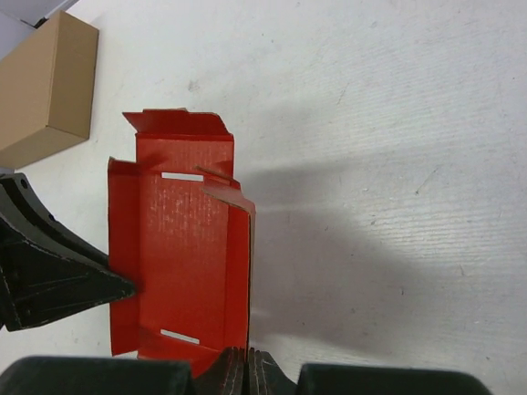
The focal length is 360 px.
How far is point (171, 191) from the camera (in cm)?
25.4
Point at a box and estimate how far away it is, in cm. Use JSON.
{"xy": [42, 84], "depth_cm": 49.2}
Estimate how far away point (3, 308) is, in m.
0.236
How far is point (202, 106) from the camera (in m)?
0.379
